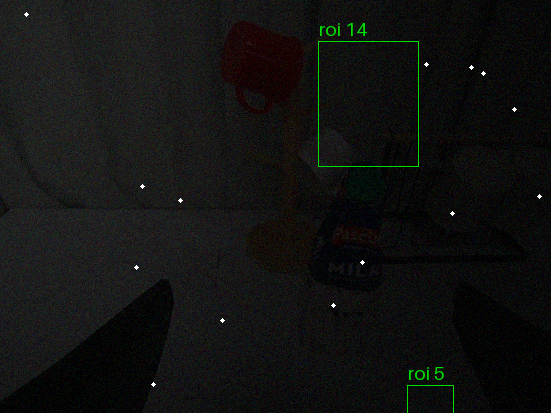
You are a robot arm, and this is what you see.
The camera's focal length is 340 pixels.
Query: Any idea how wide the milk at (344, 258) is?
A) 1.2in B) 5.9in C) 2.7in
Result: C)
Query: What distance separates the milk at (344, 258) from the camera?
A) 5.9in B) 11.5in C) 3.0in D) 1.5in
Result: B)
